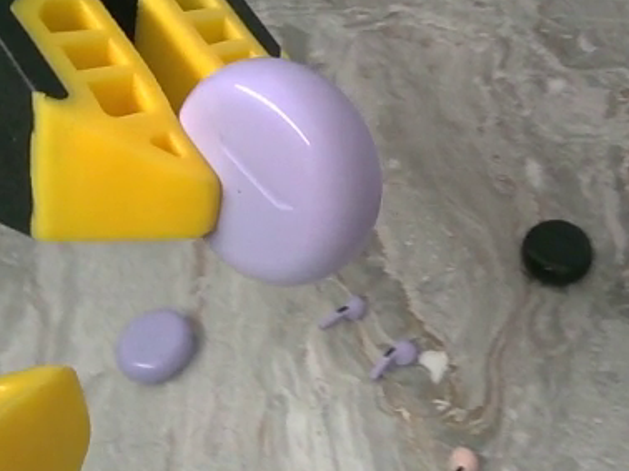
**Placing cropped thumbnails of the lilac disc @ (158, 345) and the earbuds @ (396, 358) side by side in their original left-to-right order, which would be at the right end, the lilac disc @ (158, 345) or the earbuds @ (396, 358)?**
The earbuds.

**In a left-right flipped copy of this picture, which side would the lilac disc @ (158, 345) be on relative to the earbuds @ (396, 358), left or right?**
Right.

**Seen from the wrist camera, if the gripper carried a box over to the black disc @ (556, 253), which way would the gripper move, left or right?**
Right.

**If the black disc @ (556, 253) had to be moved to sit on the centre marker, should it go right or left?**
Left.

